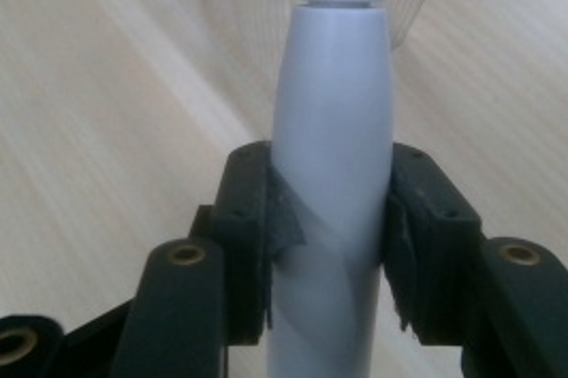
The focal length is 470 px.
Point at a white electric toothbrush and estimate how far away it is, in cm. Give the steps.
Position in the image: (334, 99)
Edge pixels: (272, 146), (389, 148)
Size in the image = √((389 - 272)² + (148 - 146)²) = 117 px
Physical size ≈ 2.2 cm
Depth = focal length × physical size / size in the image = 470 × 2.2 / 117 = 8.8 cm
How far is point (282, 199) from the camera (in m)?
0.089
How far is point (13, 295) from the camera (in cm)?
20.5
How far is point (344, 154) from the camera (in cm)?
8.4
